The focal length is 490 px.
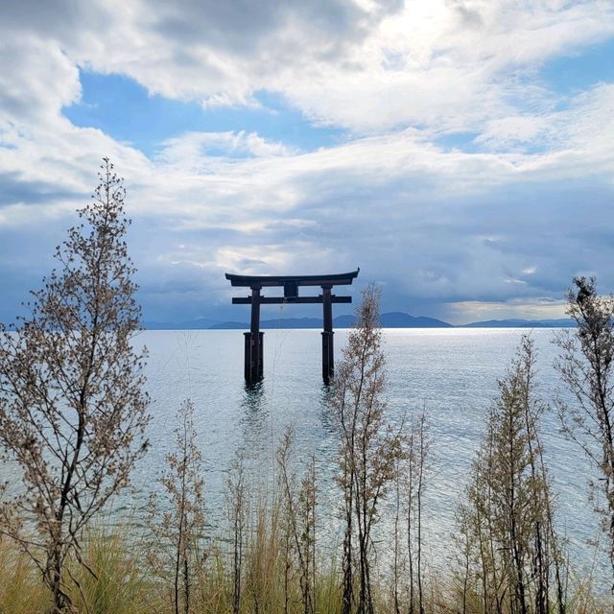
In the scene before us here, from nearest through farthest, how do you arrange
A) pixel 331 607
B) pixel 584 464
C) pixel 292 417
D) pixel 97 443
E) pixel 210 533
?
pixel 97 443
pixel 331 607
pixel 210 533
pixel 584 464
pixel 292 417

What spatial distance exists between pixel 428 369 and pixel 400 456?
56.9 meters

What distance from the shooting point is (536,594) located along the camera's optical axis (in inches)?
163

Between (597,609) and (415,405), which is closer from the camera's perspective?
(597,609)

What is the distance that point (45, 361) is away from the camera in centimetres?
342

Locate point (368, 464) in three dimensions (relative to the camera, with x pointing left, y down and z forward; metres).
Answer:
(-0.53, 1.35, 4.21)

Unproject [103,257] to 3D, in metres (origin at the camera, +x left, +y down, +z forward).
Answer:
(1.55, -0.38, 3.74)

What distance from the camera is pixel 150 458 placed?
18469 millimetres

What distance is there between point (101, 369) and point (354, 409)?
2.14 m

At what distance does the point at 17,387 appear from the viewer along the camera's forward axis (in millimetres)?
3369

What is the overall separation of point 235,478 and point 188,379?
33.5m

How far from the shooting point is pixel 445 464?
17.3 m

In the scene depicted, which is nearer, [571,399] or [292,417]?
[292,417]

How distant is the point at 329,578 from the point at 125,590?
2405mm

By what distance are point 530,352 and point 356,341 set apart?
1.53m

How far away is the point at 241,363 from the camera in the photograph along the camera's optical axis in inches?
2840

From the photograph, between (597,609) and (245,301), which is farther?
(245,301)

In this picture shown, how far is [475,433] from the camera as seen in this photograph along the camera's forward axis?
904 inches

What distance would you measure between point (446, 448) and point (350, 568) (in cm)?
1685

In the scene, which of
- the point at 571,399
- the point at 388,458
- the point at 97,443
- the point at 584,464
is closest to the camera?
the point at 97,443

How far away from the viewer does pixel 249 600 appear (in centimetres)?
552

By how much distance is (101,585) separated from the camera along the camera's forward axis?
5258 mm

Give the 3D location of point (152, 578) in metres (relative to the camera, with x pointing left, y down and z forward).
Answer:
(2.36, 4.13, 7.49)
